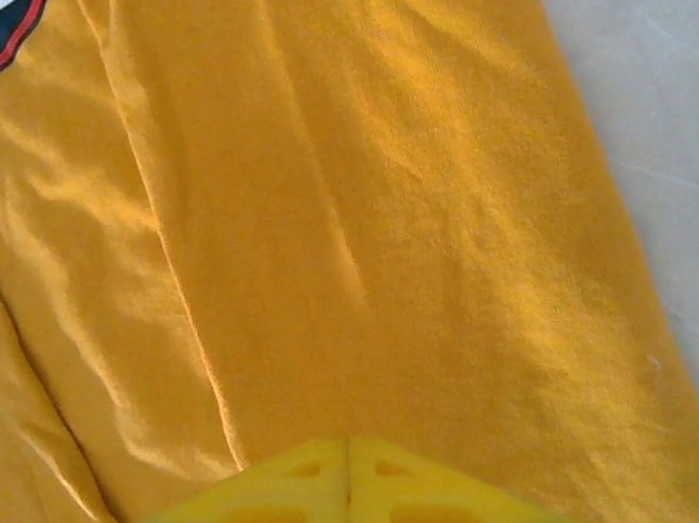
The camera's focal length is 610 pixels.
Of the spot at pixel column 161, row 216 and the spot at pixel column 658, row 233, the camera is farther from the spot at pixel column 161, row 216.
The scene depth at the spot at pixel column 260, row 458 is 148 mm.
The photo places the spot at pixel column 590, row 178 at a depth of 122 mm.
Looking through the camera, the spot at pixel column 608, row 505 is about 132 mm away.
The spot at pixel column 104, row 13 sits 142 mm from the camera.
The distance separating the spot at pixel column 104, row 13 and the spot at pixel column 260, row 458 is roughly 114 mm.
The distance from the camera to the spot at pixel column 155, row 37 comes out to 140 mm.
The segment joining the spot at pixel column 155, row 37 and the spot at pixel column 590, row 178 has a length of 103 mm.
